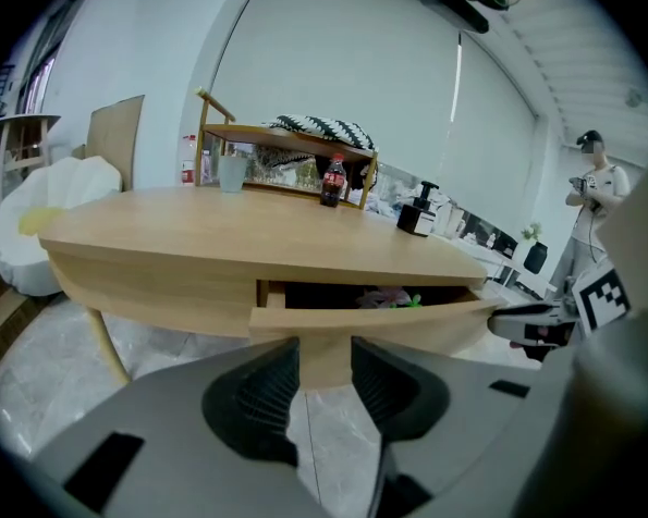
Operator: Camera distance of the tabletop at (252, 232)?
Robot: Approx. 17 cm.
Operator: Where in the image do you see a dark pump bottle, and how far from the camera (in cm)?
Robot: (419, 213), 36 cm
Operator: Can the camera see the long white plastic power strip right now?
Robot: No.
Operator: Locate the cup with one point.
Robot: (231, 173)
